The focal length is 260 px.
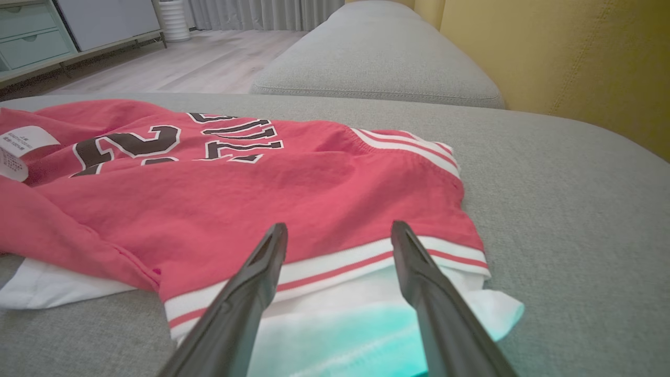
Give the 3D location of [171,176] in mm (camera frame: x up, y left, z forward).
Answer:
(21, 104, 161)

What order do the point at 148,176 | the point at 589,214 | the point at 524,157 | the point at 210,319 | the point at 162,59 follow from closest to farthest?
the point at 210,319 → the point at 148,176 → the point at 589,214 → the point at 524,157 → the point at 162,59

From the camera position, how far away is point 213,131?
22.4 cm

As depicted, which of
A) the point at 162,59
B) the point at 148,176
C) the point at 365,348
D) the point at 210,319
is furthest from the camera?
the point at 162,59

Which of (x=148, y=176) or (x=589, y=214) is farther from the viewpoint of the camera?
(x=589, y=214)

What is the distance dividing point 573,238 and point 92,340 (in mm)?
282

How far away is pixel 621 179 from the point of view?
219mm

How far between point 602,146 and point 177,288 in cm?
41.5

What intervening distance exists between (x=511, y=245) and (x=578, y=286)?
3.9cm

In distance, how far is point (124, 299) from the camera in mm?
133

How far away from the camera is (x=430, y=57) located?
2.011ft

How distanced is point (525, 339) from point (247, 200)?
0.17 meters

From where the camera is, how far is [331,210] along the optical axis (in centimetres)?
15.4

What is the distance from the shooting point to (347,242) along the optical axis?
144 millimetres

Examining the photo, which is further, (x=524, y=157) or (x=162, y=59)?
(x=162, y=59)

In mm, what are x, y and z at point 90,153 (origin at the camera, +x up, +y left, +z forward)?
(43, 188, 191)

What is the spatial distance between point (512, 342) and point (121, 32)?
116.48 inches

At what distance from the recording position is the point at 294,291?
0.13 m

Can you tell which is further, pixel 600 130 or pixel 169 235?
pixel 600 130

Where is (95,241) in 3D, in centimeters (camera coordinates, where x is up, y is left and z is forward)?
(-1.7, 13.3, 13.9)

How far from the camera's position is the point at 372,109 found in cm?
31.5

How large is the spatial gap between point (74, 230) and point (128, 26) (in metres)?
2.86

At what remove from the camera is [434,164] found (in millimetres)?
175
